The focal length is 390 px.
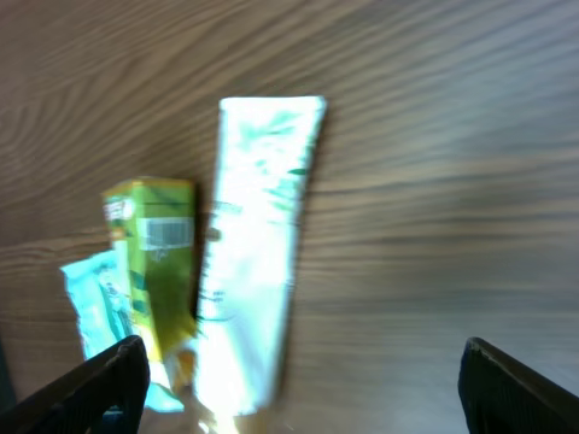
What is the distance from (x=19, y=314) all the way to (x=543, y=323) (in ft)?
1.482

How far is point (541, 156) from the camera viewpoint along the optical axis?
7.35 inches

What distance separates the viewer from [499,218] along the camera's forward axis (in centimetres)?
19.8

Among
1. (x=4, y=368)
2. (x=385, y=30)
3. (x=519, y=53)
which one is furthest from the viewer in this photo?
(x=4, y=368)

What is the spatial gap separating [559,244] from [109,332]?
29.6 cm

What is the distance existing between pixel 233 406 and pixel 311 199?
12.9cm

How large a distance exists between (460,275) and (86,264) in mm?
277

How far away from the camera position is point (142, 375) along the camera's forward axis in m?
0.094

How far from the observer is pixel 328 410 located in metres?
0.255

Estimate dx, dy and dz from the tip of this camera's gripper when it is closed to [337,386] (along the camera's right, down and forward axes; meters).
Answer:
(0.028, 0.074, 0.155)

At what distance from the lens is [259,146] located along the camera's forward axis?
8.54 inches

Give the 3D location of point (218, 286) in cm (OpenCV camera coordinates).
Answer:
(-3.8, 3.8, 21.6)

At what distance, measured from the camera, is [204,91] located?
27.0cm

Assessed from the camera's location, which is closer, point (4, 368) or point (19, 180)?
point (19, 180)

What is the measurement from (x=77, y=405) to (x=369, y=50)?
21.3 cm

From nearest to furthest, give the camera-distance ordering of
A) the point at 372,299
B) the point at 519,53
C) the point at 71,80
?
the point at 519,53 < the point at 372,299 < the point at 71,80

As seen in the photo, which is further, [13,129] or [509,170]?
[13,129]

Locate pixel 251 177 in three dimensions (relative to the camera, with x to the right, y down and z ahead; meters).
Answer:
(-0.020, -0.021, 0.214)

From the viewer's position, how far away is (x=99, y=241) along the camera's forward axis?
13.17 inches

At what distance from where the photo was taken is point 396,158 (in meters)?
0.218

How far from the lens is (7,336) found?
1.357 ft

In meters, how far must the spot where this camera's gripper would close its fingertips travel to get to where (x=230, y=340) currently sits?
0.135

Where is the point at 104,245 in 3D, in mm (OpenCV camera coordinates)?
(-155, 24, 332)

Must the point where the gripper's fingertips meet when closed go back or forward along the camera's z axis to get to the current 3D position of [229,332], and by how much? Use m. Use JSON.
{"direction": "forward", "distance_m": 0.125}

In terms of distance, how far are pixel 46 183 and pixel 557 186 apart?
0.390 m

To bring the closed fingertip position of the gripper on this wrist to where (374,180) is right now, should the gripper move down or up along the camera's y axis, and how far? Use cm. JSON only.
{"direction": "up", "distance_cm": 5.6}
